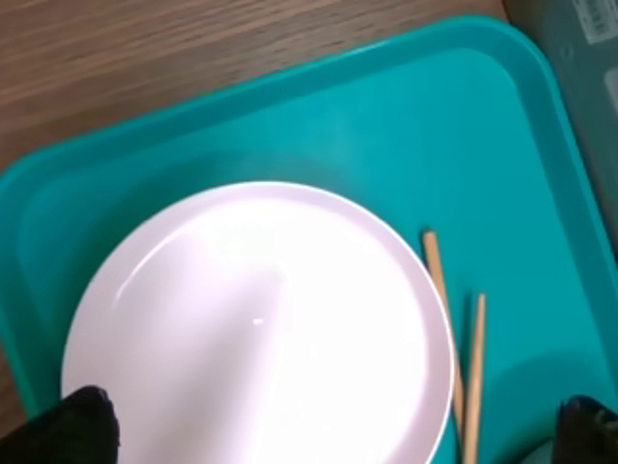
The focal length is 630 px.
Estimate depth: the spot at pixel (194,24). Use cm. No need to be exact. Reply in plain English.
=> From where the picture was taken, the spot at pixel (194,24) is about 32cm away.
Estimate depth: the spot at pixel (82,424). Use cm. No need to be exact. Reply in plain English.
=> From where the picture was taken, the spot at pixel (82,424) is about 9cm away.
Estimate depth: the spot at pixel (271,372). Use cm. No need to be exact. Reply in plain English.
=> From where the picture was taken, the spot at pixel (271,372) is about 33cm away.
Estimate depth: the spot at pixel (319,225). Use cm. No need to be exact. Reply in plain English.
=> From where the picture was taken, the spot at pixel (319,225) is about 32cm away.
Estimate depth: the spot at pixel (143,196). Use cm. No need to be exact. Reply in plain English.
=> From where the picture was taken, the spot at pixel (143,196) is about 32cm away.
Estimate depth: the spot at pixel (170,126). Use cm. No need to be exact. Reply in plain English.
=> From where the picture was taken, the spot at pixel (170,126) is about 31cm away.
Work out how far the spot at pixel (562,339) is from the camera's viewpoint. Use cm. No need to be exact. Reply in plain English.
=> The estimated depth of the spot at pixel (562,339) from the camera is 35cm.
